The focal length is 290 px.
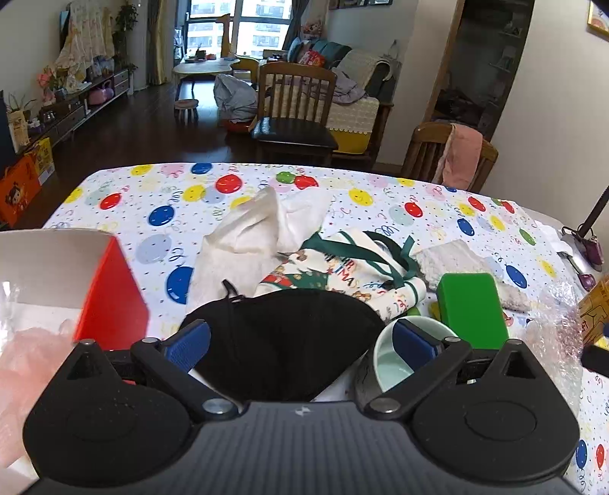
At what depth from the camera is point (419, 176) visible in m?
0.988

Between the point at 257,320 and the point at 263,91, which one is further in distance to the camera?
the point at 263,91

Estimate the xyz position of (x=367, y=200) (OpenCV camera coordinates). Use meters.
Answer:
(0.107, -0.088, 0.455)

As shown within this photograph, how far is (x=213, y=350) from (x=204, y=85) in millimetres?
4120

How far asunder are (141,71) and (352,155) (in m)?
3.622

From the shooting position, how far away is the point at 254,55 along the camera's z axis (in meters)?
3.714

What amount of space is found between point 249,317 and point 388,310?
12.9 centimetres

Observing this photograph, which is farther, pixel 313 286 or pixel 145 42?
pixel 145 42

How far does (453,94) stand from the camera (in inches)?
110.65

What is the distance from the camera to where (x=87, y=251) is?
0.189 m

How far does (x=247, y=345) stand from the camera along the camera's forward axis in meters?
0.203

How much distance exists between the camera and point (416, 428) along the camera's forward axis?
46 mm

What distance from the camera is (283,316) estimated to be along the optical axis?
0.668 feet

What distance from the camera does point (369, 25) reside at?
188.6 cm

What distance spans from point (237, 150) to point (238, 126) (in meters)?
0.273

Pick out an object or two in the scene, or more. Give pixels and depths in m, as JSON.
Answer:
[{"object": "balloon-print tablecloth", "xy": [381, 213], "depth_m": 0.435}, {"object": "black cloth mask", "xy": [286, 339], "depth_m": 0.194}, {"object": "red box", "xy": [114, 301], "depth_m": 0.177}, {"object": "white knitted cloth", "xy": [457, 263], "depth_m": 0.347}]

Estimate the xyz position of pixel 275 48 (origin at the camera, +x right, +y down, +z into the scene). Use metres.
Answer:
(-0.433, -3.312, 3.719)

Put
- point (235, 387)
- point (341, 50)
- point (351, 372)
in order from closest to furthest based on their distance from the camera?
point (235, 387) → point (351, 372) → point (341, 50)
